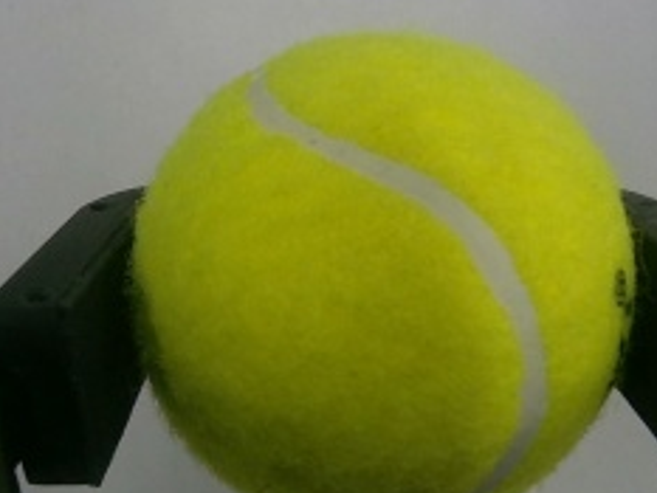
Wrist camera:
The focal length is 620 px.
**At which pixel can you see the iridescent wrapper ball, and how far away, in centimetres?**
I can't spot any iridescent wrapper ball.

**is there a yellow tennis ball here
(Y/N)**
Y

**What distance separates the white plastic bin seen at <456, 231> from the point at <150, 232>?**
This photo doesn't show any white plastic bin.

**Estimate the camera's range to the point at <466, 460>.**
6.9 cm

